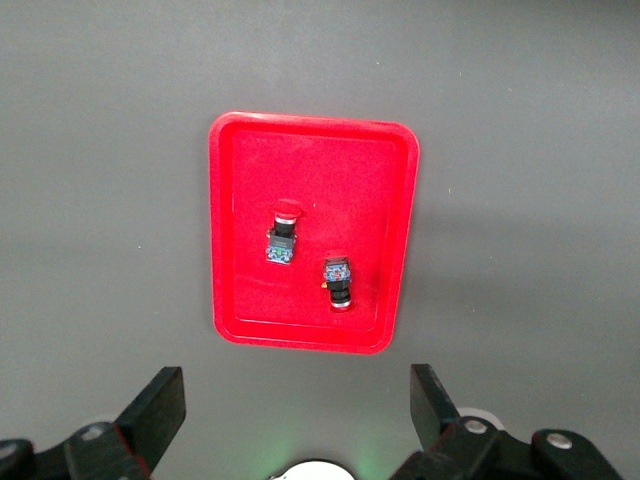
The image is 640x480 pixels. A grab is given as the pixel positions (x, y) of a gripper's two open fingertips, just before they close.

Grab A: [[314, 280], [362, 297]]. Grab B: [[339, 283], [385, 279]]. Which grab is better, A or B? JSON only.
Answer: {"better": "A", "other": "finger_hits_object"}

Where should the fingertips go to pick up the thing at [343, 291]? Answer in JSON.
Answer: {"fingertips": [[321, 284], [357, 283]]}

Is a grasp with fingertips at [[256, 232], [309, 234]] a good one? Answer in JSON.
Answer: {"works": true}

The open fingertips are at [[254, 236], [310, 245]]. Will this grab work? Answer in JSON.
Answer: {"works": true}

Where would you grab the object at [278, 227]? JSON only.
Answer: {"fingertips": [[262, 232], [303, 236]]}

